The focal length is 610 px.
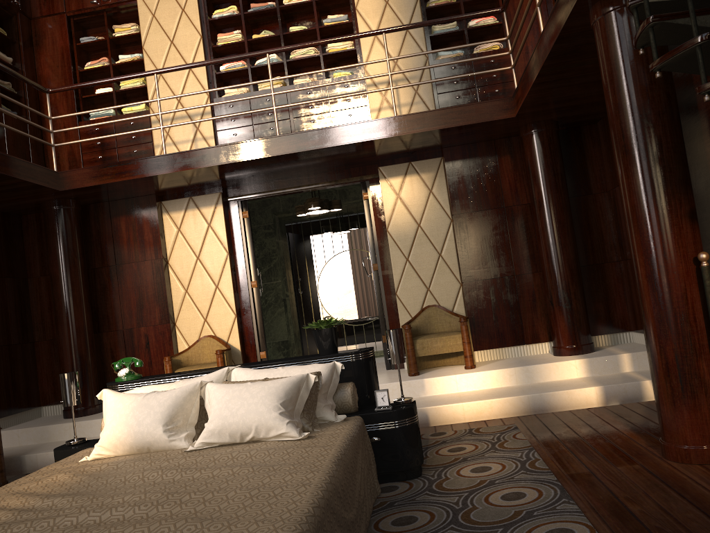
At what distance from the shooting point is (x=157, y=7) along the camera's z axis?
5.97m

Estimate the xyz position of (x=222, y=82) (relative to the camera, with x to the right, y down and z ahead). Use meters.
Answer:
(-1.34, -1.86, 6.23)

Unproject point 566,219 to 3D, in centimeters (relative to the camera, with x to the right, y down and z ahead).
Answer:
(173, -38, 502)

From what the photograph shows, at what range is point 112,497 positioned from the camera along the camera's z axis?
79.7 inches

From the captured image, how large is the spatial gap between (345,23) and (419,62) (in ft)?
2.84

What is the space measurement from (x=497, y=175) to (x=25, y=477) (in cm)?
425

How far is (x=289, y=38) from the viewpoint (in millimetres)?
6065

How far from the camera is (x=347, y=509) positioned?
2142mm

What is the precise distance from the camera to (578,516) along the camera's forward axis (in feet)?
7.64

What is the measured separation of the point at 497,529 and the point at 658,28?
201 centimetres

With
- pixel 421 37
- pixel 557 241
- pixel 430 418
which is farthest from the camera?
pixel 421 37

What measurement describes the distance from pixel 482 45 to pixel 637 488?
14.4ft

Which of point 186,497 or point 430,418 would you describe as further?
point 430,418

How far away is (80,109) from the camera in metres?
6.39

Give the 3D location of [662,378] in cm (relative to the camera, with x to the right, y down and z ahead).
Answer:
(143, 52, 286)

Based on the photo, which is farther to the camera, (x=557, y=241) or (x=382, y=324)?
(x=382, y=324)

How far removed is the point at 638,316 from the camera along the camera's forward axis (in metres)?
5.03

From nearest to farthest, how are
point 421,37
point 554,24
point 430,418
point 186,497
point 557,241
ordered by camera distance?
point 186,497 < point 554,24 < point 430,418 < point 557,241 < point 421,37

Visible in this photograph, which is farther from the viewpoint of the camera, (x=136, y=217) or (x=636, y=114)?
(x=136, y=217)

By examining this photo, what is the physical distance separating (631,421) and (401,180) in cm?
287

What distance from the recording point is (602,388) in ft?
13.8

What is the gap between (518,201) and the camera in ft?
17.8

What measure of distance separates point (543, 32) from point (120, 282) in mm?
4219
